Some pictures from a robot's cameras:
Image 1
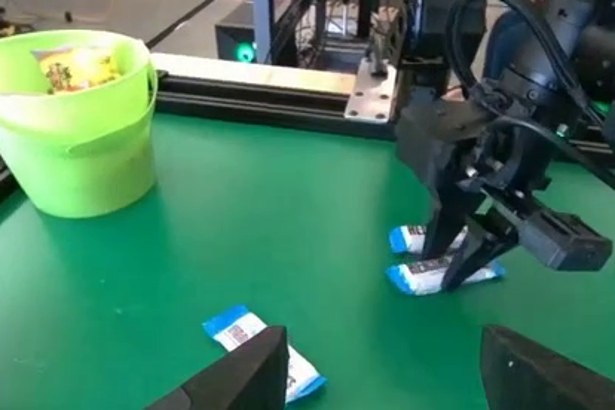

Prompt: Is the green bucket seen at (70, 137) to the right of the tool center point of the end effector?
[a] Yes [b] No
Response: [b]

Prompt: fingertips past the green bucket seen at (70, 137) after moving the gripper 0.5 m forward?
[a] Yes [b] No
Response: [a]

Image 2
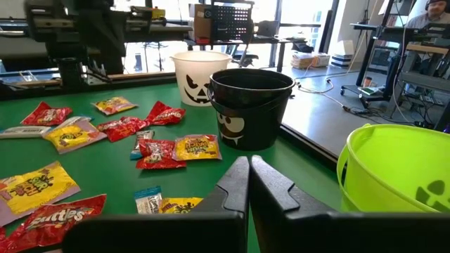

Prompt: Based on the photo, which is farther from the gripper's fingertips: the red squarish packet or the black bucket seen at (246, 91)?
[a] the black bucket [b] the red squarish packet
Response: [b]

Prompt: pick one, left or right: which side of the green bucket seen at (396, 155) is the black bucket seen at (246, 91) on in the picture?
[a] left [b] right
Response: [a]

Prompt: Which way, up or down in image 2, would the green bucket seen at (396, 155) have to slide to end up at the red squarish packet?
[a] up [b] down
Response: [a]

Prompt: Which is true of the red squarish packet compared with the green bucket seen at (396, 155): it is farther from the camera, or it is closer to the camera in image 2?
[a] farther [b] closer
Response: [a]

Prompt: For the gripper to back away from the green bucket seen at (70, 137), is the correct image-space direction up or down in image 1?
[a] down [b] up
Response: [a]

